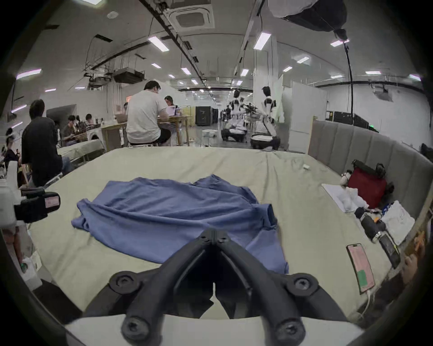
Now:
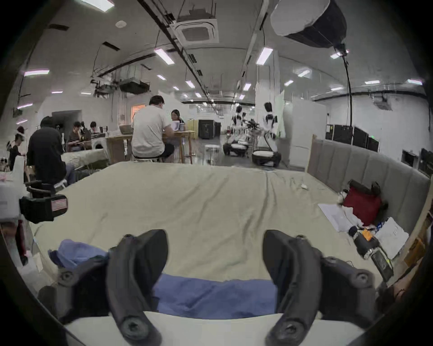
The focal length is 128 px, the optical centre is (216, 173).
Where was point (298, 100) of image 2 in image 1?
[297, 84]
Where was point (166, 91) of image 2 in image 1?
[162, 79]
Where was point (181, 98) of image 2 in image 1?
[177, 86]
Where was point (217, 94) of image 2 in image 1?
[214, 80]
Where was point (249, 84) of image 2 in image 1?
[247, 70]
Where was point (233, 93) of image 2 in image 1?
[230, 80]
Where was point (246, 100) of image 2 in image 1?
[244, 86]
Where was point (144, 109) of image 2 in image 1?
[138, 94]
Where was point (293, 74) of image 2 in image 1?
[292, 60]
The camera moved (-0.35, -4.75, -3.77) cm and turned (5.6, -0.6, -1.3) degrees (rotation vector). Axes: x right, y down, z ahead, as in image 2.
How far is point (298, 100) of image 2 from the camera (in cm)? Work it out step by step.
In image 1: (297, 84)
Lens distortion: too large to triangulate
Depth by eye ≈ 232.8 cm
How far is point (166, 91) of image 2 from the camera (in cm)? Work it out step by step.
In image 1: (162, 79)
Lens distortion: too large to triangulate
Depth by eye ≈ 655.0 cm
